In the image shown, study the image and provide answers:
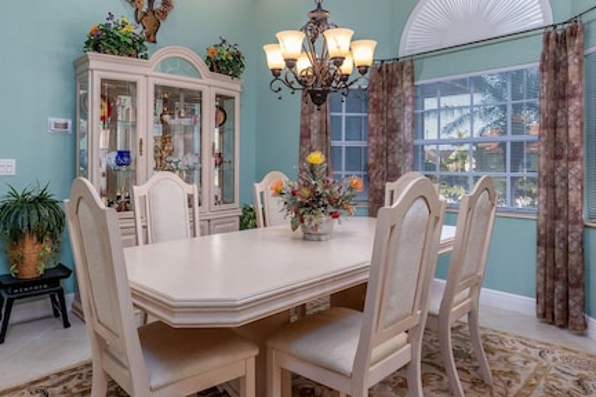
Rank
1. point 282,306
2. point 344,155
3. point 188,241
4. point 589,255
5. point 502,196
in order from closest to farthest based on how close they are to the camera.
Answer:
point 282,306 < point 188,241 < point 589,255 < point 502,196 < point 344,155

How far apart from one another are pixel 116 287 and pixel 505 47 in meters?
3.52

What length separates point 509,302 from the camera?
3.60 m

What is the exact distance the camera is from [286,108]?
445 centimetres

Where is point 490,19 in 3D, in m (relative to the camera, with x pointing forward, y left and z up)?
(3.53, -1.69, 1.57)

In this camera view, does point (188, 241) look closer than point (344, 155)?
Yes

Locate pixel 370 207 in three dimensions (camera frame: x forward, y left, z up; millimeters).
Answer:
(4157, -716, -78)

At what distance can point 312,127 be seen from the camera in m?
4.17

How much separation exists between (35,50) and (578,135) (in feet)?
13.6

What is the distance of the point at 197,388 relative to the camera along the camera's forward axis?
1.57 metres

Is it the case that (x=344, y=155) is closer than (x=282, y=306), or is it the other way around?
(x=282, y=306)

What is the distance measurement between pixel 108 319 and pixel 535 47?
3553 mm

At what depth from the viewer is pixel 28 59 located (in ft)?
10.2

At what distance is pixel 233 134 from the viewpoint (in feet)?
13.9

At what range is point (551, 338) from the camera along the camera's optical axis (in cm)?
301

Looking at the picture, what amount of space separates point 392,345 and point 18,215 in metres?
2.70

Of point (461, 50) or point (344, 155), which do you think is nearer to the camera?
point (461, 50)

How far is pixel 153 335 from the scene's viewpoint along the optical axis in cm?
178

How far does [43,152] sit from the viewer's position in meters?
3.27

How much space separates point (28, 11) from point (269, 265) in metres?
2.91

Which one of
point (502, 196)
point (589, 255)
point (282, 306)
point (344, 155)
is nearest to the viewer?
point (282, 306)

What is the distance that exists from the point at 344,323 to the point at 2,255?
274 centimetres

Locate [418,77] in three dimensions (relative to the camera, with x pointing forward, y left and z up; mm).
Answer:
(3988, -1180, 1189)
